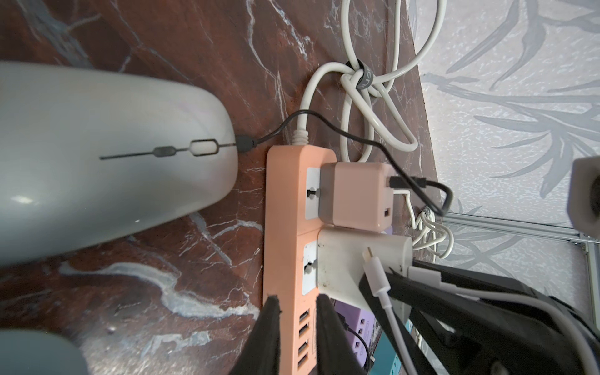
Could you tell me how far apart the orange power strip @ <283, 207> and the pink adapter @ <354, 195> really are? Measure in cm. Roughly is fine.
It comes to 5 cm.
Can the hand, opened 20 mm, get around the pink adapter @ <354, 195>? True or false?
False
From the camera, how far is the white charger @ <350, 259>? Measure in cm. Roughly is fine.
I'd estimate 14 cm.
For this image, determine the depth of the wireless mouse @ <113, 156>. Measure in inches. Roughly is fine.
The wireless mouse @ <113, 156> sits about 3 in away.
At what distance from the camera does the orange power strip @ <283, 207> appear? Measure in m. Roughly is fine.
I'd say 0.14 m.
